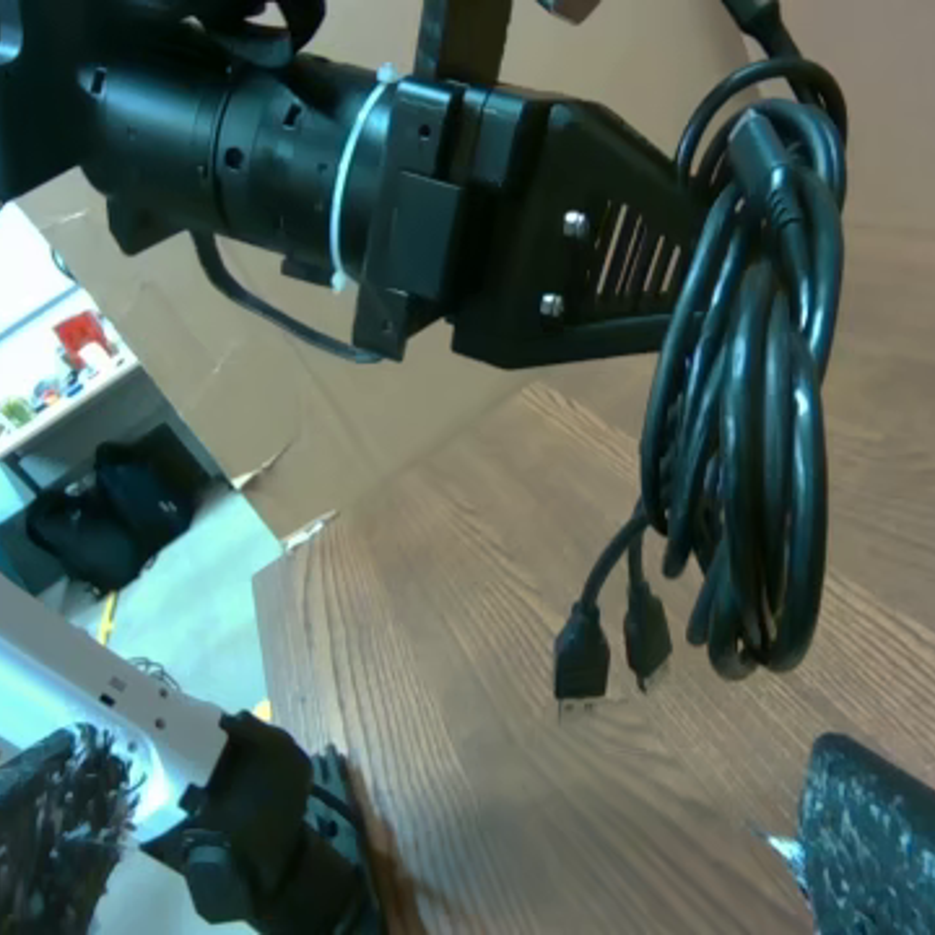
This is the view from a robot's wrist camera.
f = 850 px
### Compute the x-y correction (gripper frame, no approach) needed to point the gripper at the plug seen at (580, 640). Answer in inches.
right by 1.2 / down by 3.1

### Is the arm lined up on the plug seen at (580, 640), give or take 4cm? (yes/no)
no

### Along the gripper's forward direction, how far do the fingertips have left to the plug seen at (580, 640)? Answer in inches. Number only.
5.2

